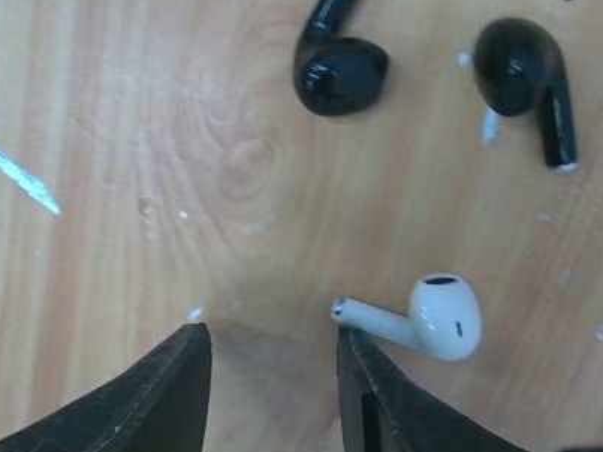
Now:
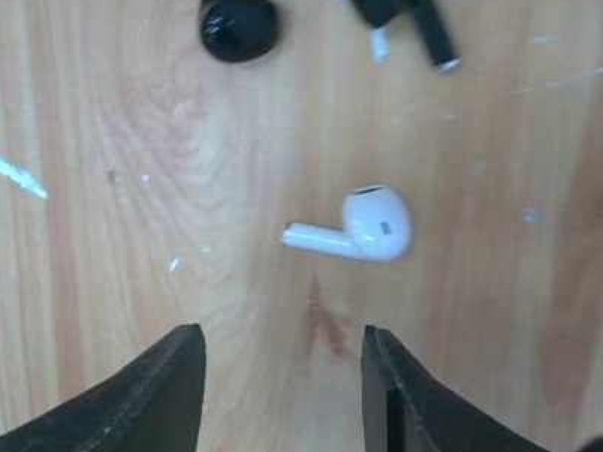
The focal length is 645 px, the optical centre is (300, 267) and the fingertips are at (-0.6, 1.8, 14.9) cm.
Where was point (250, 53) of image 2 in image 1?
[346, 107]
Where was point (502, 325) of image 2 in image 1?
[544, 434]
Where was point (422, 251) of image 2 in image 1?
[482, 348]
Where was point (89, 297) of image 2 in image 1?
[85, 328]
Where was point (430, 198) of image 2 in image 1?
[503, 296]
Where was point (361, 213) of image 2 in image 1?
[431, 305]
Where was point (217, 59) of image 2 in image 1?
[304, 105]
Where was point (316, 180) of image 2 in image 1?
[382, 255]
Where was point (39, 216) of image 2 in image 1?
[45, 232]
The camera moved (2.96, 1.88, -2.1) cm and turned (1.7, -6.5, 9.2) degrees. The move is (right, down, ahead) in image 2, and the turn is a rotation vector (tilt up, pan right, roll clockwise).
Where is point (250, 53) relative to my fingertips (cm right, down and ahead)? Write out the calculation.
Match in image 1: (346, 107)
Lens distortion: small
With the camera's turn undone = (346, 107) rotated by (-1.7, 6.5, -9.2) degrees = (395, 114)
Parallax in x = 395 − 250 = 145 px
Pixels from centre = 395 − 300 = 95 px
Depth = (focal length × move right − pixels from centre × move ahead) / parallax = (645 × 2.96 − 95 × (-2.1)) / 145 = (1909.2 − (-199.5)) / 145 = 2108.7 / 145 = 14.5 cm
Right of the camera = (x − centre x) × depth / focal length = (250 − 300) × 14.5 / 645 = -1.1 cm
Down from the camera = (y − centre y) × depth / focal length = (53 − 267) × 14.5 / 645 = -4.8 cm
From the fingertips = (right, down, depth) − fingertips = (-1.1, -4.8, 14.5) − (-0.6, 1.8, 14.9) = (-0.5, -6.6, -0.4) cm
Would closing now pinch that exact spot? no
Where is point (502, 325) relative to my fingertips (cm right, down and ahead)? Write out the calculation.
Match in image 1: (544, 434)
Lens distortion: small
With the camera's turn undone = (544, 434) rotated by (-1.7, 6.5, -9.2) degrees = (661, 414)
Parallax in x = 661 − 502 = 159 px
Pixels from centre = 661 − 300 = 361 px
Depth = (focal length × move right − pixels from centre × move ahead) / parallax = (645 × 2.96 − 361 × (-2.1)) / 159 = (1909.2 − (-758.1)) / 159 = 2667.3 / 159 = 16.8 cm
Right of the camera = (x − centre x) × depth / focal length = (502 − 300) × 16.8 / 645 = 5.3 cm
Down from the camera = (y − centre y) × depth / focal length = (325 − 267) × 16.8 / 645 = 1.5 cm
From the fingertips = (right, down, depth) − fingertips = (5.3, 1.5, 16.8) − (-0.6, 1.8, 14.9) = (5.9, -0.3, 1.9) cm
Would closing now pinch that exact spot? no
